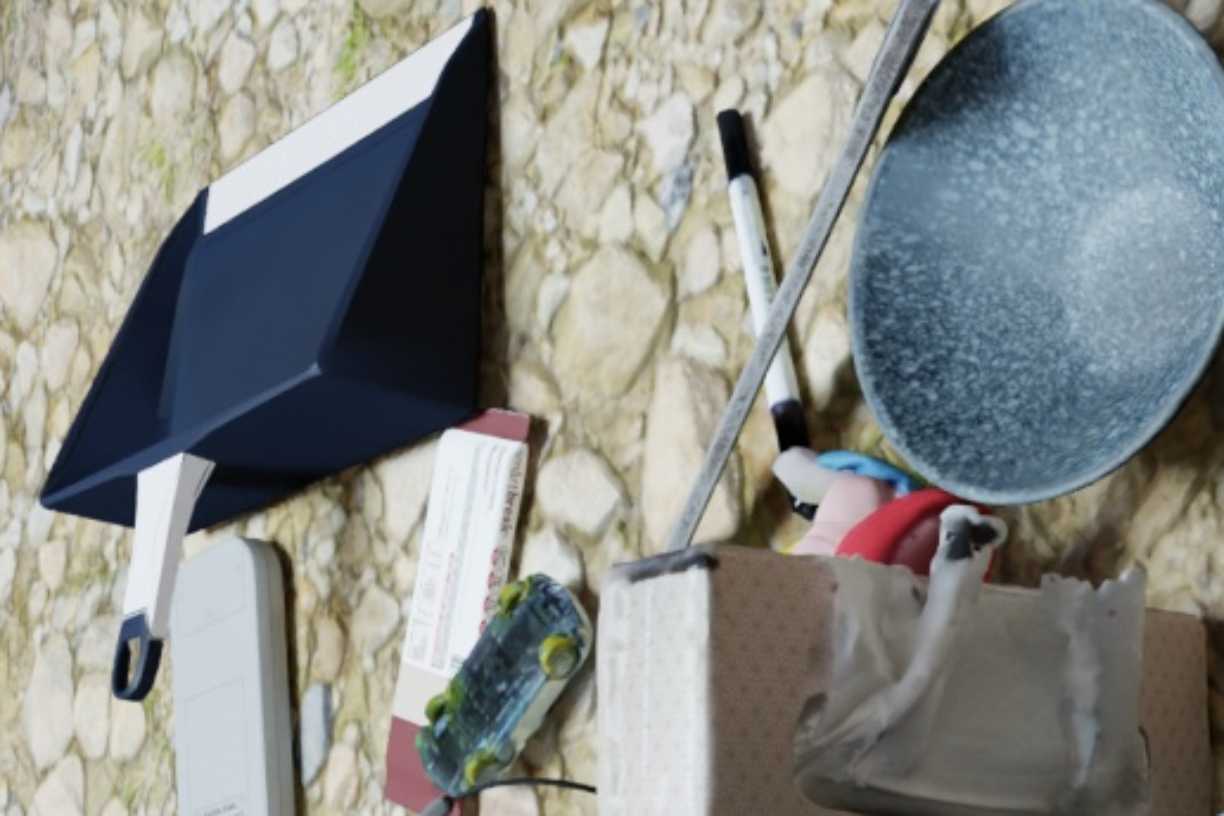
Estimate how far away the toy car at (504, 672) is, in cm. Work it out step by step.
Edges: (571, 591), (437, 791)
Actual span ≈ 8.7 cm
Span in the image = √((571 - 437)² + (791 - 591)²) = 241 px
Focal length ≈ 2180 px
Distance from the camera = focal length × actual span / span in the image = 2180 × 8.7 / 241 = 78.7 cm
